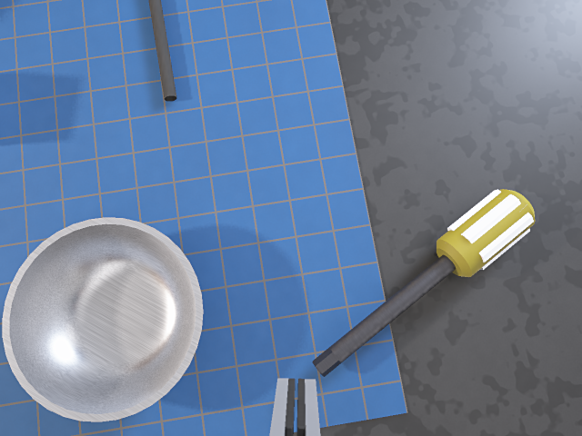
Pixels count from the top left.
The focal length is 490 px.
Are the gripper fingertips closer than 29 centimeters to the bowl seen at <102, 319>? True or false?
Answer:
True.
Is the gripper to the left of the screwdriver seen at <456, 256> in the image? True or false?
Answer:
True.
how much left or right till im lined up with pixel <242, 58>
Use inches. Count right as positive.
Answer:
-1
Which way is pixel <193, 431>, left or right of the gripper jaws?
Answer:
left
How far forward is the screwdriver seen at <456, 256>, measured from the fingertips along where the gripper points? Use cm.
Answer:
7
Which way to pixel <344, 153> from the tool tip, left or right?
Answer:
right
